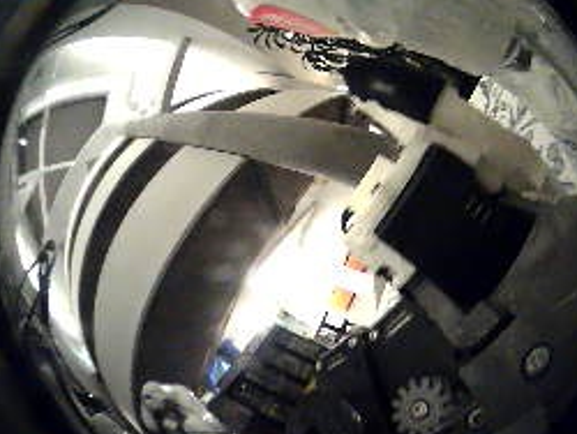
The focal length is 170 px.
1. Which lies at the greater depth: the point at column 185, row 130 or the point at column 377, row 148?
The point at column 185, row 130.
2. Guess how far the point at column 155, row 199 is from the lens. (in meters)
About 2.0 m.
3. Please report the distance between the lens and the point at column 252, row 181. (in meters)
About 2.3 m.
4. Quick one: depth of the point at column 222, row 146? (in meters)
About 2.2 m.
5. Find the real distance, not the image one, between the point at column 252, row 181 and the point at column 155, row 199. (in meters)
About 1.3 m.
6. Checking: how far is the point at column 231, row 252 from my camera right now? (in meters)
About 2.5 m.
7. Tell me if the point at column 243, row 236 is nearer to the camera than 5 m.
Yep.
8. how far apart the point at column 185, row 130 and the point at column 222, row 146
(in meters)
About 0.9 m.
